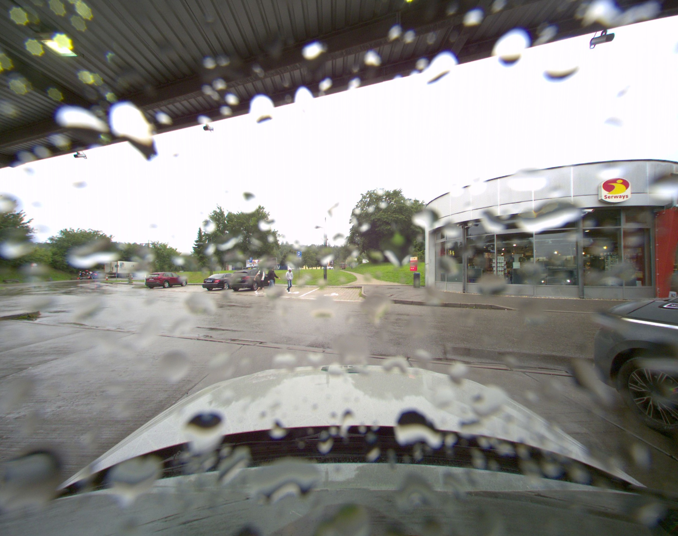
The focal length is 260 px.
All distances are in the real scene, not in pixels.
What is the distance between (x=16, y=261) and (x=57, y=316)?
5235 cm

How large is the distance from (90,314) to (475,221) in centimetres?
1689

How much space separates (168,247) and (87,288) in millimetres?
22972

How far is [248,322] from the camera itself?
7.67 meters

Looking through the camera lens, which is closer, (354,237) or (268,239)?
(354,237)

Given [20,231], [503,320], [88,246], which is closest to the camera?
[503,320]

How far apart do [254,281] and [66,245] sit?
57.8 meters

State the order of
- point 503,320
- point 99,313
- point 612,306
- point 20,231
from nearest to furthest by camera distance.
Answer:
point 612,306 → point 503,320 → point 99,313 → point 20,231

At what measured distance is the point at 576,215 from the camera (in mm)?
11028

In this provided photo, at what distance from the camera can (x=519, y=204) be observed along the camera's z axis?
38.2ft

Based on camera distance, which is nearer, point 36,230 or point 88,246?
point 36,230

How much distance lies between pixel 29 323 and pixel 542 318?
14.8 meters

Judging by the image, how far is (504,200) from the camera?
39.4 feet

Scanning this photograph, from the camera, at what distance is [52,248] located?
170ft

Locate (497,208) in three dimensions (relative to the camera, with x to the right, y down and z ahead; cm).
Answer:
(737, -271, 1220)

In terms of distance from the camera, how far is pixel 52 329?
6.96 meters

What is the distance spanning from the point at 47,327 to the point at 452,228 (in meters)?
17.5

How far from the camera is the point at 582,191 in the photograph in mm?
10603

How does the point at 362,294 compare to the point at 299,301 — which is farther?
the point at 362,294

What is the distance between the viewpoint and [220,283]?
21.7 m

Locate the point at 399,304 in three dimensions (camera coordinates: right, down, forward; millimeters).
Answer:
(2460, 1453, 10678)

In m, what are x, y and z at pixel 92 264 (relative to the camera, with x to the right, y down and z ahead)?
(-54.78, -0.68, 58.53)

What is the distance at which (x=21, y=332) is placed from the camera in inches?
261
